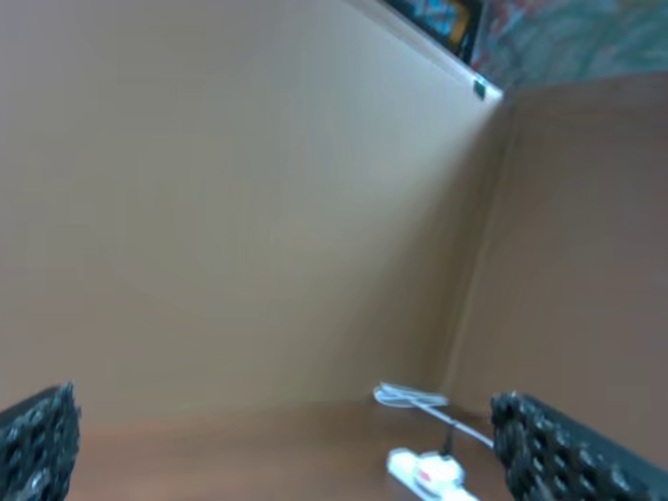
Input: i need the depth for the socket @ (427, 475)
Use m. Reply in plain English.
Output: In this image, the depth of the socket @ (427, 475) is roughly 0.656 meters.
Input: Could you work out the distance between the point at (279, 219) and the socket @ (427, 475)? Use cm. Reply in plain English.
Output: The distance of the point at (279, 219) from the socket @ (427, 475) is about 45.2 centimeters.
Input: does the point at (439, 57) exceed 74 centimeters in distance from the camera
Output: yes
